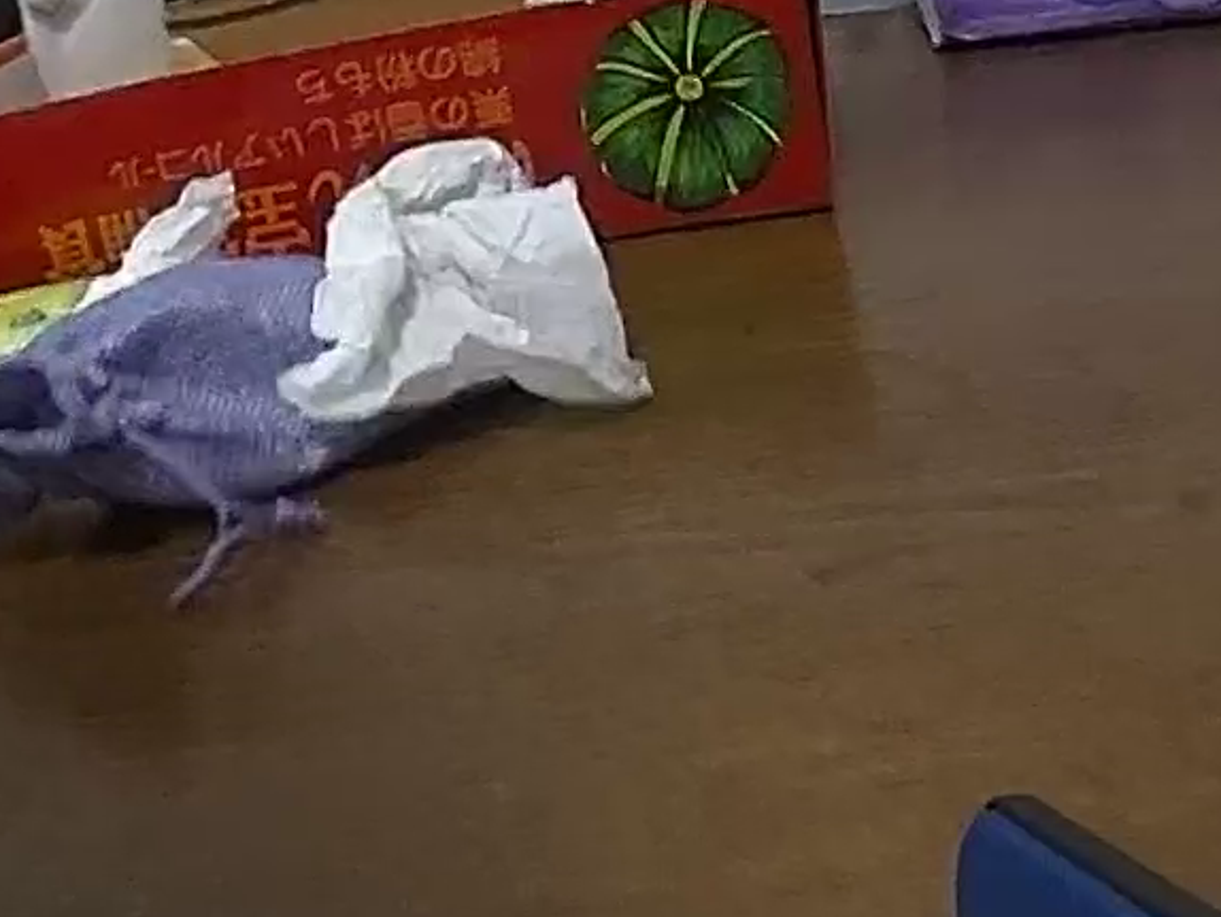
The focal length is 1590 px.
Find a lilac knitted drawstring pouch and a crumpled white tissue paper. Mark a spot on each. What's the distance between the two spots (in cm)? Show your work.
Lilac knitted drawstring pouch: pixel (147, 424), depth ≈ 31.1 cm
Crumpled white tissue paper: pixel (481, 286), depth ≈ 33.9 cm
Difference across the image ≈ 7.3 cm
Depth difference = 33.9 − 31.1 = 2.8 cm
Distance = √(difference across the image² + depth difference²) = √(7.3² + 2.8²) = 7.8 cm
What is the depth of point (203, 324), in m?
0.327
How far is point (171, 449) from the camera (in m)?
0.313
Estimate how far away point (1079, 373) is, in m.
0.306
